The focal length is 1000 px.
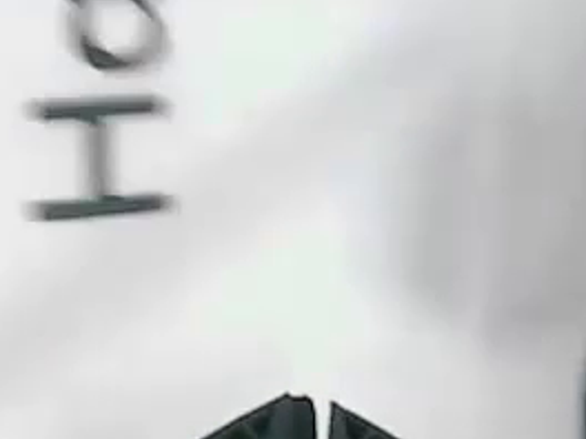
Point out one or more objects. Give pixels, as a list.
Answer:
- white shirt (211,109)

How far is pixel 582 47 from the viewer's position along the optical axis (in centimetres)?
15.2

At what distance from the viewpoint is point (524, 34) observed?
152mm

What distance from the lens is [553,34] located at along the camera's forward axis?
0.152 meters

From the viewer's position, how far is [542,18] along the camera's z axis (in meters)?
0.152
